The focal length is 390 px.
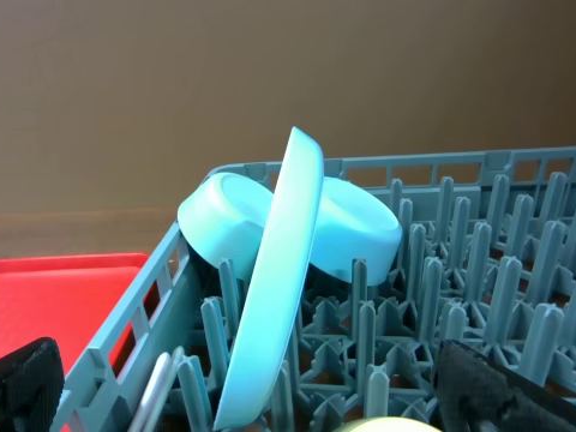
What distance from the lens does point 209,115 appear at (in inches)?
22.75

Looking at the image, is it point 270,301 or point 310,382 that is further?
point 310,382

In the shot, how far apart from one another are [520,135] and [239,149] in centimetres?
40.4

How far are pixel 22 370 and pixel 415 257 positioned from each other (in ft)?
1.074

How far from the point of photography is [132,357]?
9.77 inches

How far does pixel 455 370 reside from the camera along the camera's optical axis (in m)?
0.090

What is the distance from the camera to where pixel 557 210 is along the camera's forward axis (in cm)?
44.7

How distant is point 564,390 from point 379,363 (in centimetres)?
12.5

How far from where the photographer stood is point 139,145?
0.598 metres

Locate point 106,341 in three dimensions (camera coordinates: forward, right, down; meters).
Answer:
(0.212, -0.104, 0.072)

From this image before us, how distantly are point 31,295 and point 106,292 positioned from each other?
94mm

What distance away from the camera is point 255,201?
0.377m

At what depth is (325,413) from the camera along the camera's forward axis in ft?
0.885

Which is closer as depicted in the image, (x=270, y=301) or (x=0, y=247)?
(x=270, y=301)

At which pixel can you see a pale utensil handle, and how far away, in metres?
(156, 384), 0.261 metres

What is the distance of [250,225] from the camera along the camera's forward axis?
1.124 feet

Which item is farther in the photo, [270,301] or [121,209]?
[121,209]

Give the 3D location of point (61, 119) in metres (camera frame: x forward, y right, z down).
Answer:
(0.582, -0.359, -0.154)
